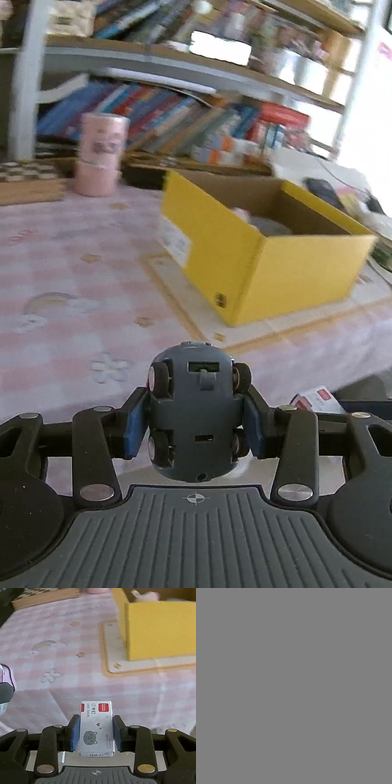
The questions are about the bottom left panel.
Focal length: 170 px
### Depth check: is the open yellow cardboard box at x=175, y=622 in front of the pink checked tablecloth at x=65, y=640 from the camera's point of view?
yep

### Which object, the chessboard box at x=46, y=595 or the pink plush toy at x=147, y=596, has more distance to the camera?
chessboard box

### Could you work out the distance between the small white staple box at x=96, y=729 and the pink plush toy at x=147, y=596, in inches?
13.1

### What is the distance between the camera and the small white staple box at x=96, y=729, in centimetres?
13.5

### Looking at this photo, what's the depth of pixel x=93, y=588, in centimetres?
56.8

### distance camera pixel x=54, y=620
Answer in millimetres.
472

